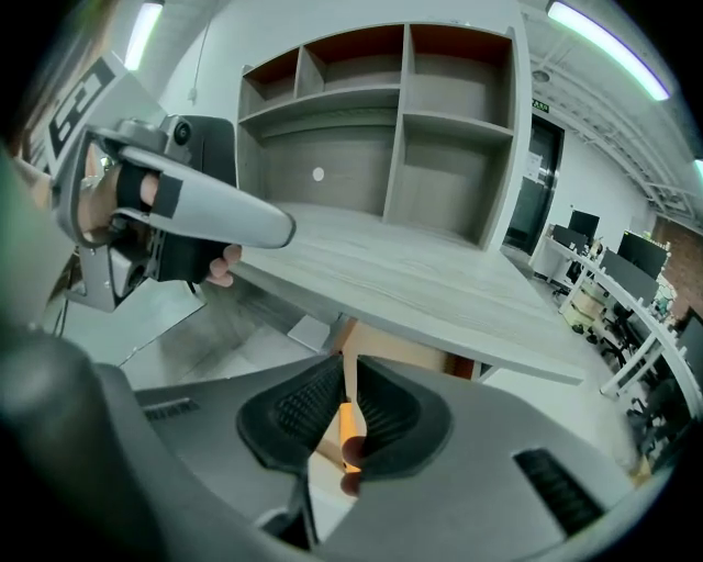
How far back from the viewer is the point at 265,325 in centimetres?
67.5

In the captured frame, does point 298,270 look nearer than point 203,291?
Yes

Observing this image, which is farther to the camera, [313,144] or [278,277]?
[313,144]

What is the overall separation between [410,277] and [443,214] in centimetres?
36.9

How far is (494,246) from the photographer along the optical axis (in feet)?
1.28

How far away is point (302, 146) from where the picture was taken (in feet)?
1.68

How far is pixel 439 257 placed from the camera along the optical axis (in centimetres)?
25.7

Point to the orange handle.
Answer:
(346,425)

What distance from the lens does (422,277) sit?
19.3 cm

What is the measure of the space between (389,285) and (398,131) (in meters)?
0.36

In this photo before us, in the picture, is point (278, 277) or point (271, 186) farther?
point (271, 186)

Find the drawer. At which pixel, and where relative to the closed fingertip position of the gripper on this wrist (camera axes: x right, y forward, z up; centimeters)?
(398,347), offset (8.2, 13.6, -5.7)

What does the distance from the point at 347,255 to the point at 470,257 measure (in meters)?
0.24

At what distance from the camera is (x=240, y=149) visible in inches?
19.56

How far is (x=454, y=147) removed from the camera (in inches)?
13.34

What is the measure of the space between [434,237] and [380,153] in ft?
1.03

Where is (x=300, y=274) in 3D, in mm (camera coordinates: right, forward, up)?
(-53, 173, 2)

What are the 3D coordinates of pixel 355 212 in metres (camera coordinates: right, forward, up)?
(0.016, 0.504, 0.206)

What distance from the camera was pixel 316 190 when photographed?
578mm
